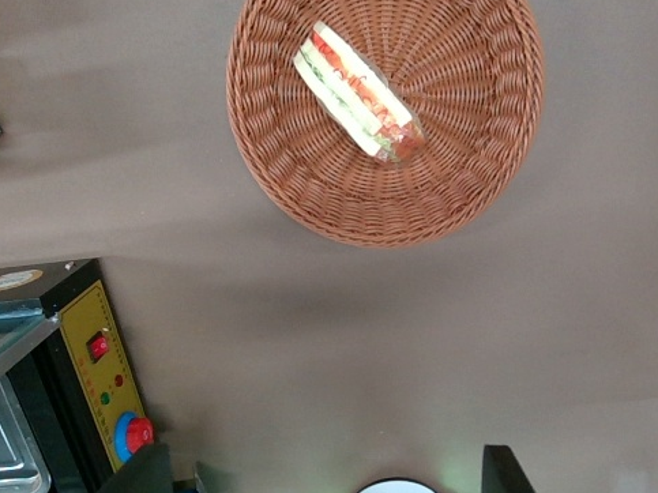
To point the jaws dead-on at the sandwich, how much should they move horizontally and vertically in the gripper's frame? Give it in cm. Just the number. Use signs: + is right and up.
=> [0, 17]
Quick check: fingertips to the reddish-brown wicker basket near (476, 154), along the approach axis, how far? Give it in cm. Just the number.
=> 41
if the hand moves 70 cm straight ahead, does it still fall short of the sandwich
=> no
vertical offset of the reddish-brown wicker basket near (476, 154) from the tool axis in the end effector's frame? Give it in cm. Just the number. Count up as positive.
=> 12
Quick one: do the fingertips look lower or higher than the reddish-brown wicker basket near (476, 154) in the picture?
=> lower
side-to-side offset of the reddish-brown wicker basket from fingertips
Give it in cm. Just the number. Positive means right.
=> 12
